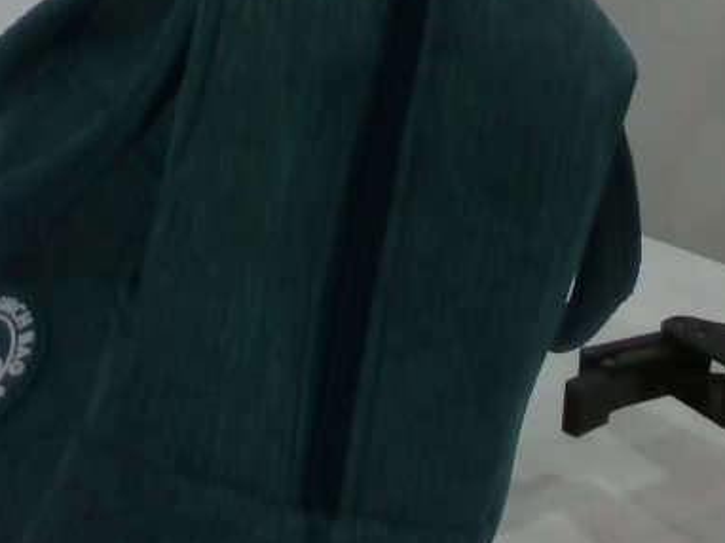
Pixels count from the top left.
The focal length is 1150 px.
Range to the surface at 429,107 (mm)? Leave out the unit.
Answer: 254
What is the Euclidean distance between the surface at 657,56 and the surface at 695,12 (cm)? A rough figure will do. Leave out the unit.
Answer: 7
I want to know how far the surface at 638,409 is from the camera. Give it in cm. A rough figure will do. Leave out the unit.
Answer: 55
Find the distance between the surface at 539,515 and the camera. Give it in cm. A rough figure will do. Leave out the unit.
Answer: 42
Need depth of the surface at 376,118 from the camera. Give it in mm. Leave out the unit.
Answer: 254
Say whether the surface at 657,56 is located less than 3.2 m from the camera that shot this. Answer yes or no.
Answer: yes
